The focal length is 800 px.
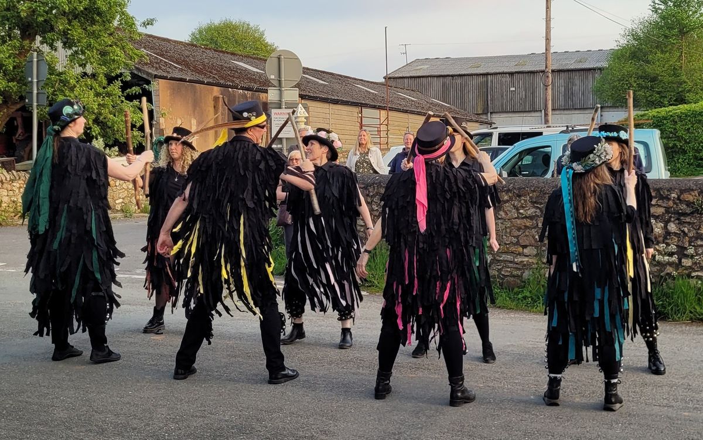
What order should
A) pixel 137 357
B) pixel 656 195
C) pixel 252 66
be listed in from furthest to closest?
pixel 252 66 > pixel 656 195 > pixel 137 357

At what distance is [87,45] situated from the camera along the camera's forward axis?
71.2ft

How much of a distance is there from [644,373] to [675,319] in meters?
2.28

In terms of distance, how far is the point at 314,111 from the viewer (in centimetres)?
3559

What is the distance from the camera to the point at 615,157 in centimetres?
546

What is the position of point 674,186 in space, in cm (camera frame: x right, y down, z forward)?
(326, -34, 813)

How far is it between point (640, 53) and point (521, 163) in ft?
126

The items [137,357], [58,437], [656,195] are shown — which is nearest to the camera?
[58,437]

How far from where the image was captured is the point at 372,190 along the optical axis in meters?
10.5

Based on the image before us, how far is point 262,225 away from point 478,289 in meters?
1.71

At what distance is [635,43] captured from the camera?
47500mm

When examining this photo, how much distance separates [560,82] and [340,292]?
56.6m

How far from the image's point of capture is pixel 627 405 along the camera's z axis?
5113mm

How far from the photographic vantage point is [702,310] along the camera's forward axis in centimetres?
780

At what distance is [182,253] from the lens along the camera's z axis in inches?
229

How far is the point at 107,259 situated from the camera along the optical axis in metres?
6.24

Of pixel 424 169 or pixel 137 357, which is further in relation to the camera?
pixel 137 357

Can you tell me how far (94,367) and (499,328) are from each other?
12.2 ft

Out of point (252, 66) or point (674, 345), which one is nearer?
point (674, 345)

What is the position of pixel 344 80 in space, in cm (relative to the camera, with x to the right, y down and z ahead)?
(-43, -812, 4691)

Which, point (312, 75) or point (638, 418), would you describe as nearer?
point (638, 418)

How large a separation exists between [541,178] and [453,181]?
14.0 ft

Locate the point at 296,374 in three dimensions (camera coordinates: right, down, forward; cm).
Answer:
(-40, 112, 582)
